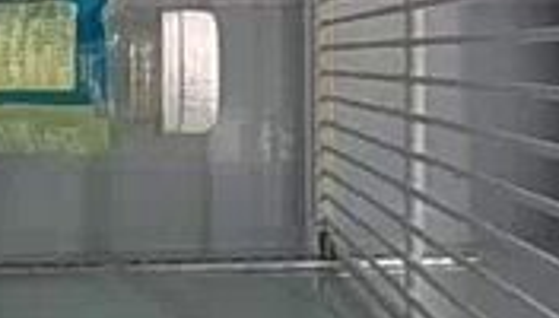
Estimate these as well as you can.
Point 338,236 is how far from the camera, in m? 0.487
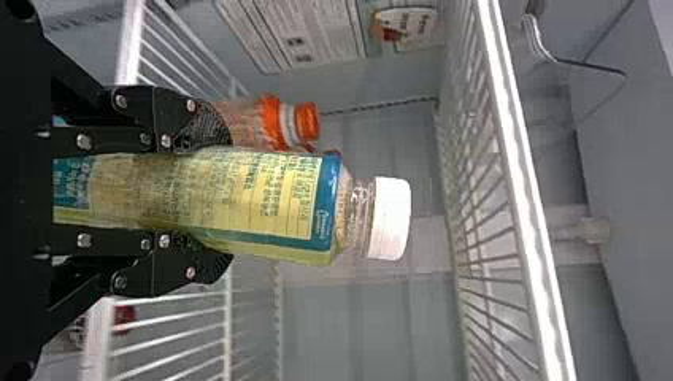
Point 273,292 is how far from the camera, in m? 0.560
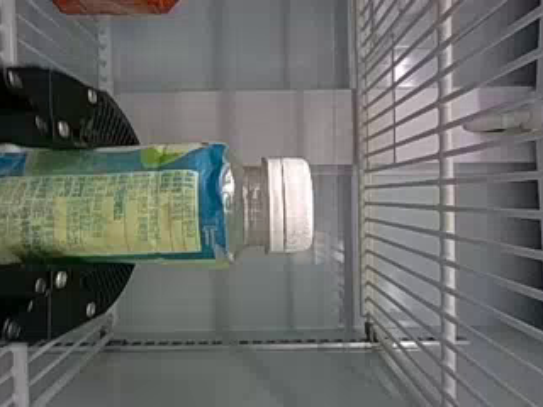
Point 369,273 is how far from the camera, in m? 0.406
